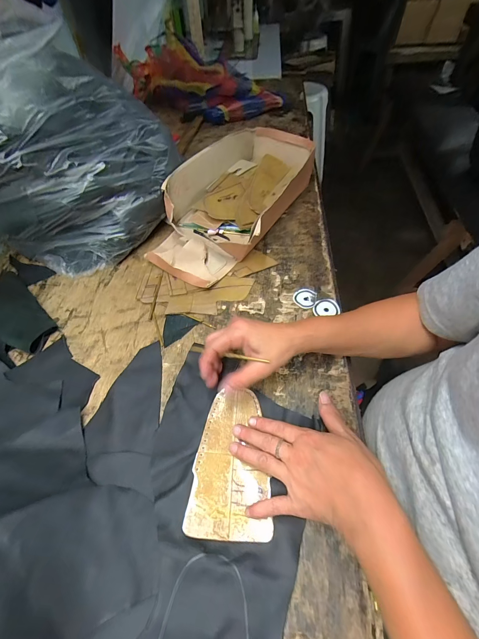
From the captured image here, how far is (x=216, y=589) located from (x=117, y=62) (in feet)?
3.956

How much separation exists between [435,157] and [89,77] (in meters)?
1.260

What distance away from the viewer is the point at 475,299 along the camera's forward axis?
24.0 cm

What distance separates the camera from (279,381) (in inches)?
14.17

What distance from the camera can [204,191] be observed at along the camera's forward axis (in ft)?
1.848

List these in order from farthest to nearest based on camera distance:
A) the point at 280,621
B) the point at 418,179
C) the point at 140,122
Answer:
the point at 418,179 → the point at 140,122 → the point at 280,621

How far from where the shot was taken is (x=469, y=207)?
3.035ft

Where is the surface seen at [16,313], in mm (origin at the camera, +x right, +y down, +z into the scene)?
(-330, -9, 414)

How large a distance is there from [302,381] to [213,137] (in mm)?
767

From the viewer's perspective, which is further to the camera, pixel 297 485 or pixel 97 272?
pixel 97 272

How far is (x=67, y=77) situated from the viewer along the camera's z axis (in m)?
0.391

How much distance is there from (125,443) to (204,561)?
0.144 meters

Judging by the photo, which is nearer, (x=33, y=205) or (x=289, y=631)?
(x=289, y=631)

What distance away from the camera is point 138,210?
471mm

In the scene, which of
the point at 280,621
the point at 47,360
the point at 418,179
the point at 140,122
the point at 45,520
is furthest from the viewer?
the point at 418,179

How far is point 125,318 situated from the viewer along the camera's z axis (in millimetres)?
435

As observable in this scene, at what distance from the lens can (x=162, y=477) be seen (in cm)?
29.5

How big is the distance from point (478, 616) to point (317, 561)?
11.4 centimetres

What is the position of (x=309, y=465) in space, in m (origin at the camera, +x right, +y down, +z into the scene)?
(0.065, 0.136, 0.260)

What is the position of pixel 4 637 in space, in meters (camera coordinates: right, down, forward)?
(-0.167, 0.226, 0.199)

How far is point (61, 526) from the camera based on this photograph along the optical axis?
259mm

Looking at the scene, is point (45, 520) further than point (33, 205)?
No

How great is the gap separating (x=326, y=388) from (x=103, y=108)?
510 millimetres
